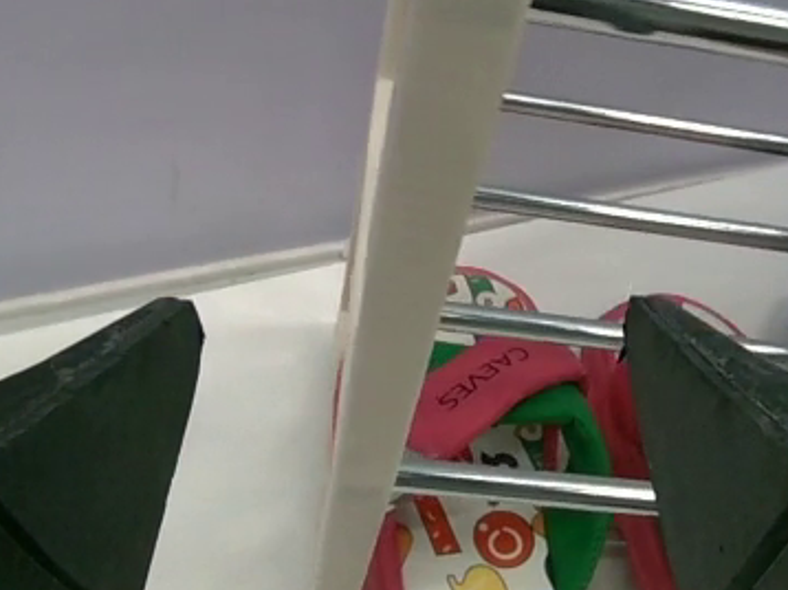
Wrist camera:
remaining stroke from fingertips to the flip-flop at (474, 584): 2.2cm.
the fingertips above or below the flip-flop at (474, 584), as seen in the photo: Above.
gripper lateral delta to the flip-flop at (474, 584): Right: 1.8cm.
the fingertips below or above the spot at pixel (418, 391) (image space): Above.
